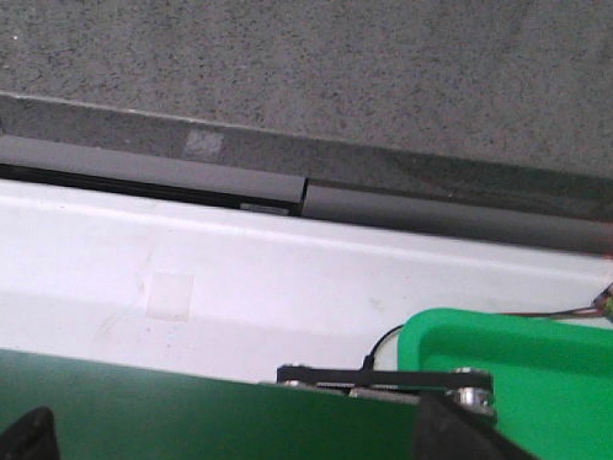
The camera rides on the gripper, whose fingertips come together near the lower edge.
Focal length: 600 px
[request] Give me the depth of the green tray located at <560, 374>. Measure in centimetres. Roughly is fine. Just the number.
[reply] 41
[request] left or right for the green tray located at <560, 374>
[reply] right
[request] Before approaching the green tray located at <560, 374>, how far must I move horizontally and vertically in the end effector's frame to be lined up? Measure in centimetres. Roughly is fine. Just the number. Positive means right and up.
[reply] 22, -13
